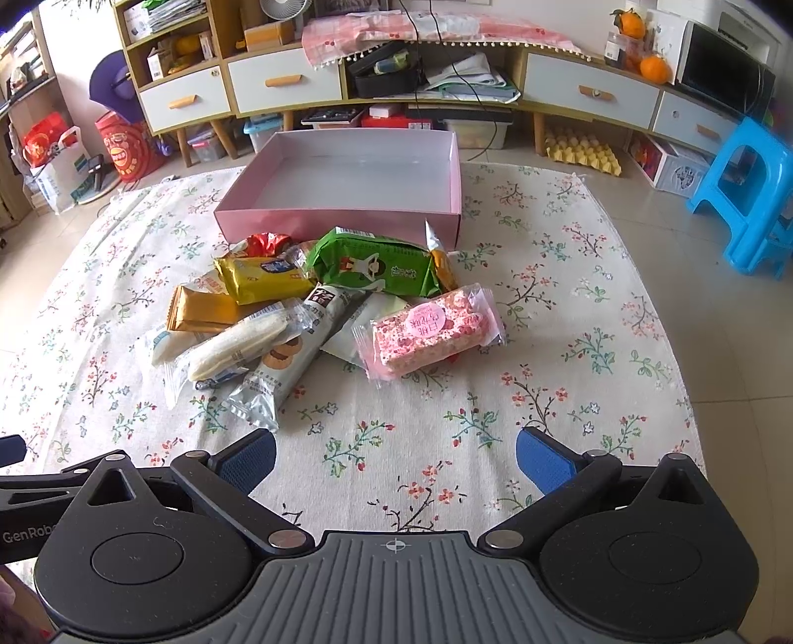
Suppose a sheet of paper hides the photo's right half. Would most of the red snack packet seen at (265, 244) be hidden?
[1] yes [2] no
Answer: 2
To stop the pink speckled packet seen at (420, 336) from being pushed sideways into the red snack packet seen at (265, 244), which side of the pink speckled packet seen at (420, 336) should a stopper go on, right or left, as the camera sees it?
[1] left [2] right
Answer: 1
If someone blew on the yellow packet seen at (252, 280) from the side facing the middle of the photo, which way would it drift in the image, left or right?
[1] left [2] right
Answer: 1
